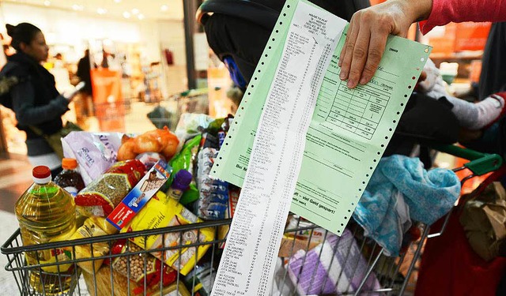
Measured across, the pink package located at 92,151 comes to 0.2 m.
The woman in black jacket located at 35,94 lies at roughly 2.7 m from the camera.
In the real scene, the woman in black jacket located at 35,94 and the folded blue towel located at 412,192 are separated by 2.2 m, point to point.
The true width of the folded blue towel located at 412,192 is 0.4 m.
